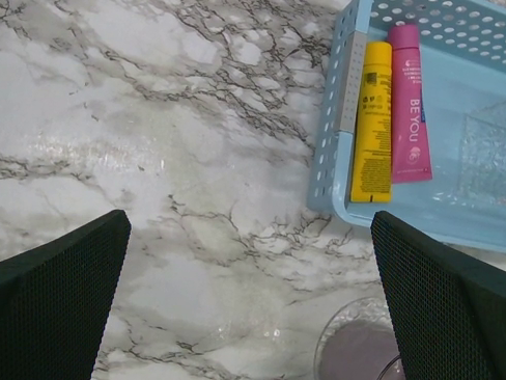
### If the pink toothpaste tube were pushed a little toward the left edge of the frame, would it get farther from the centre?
No.

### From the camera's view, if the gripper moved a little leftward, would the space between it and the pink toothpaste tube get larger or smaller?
Larger.

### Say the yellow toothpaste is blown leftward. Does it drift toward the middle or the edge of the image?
The middle.

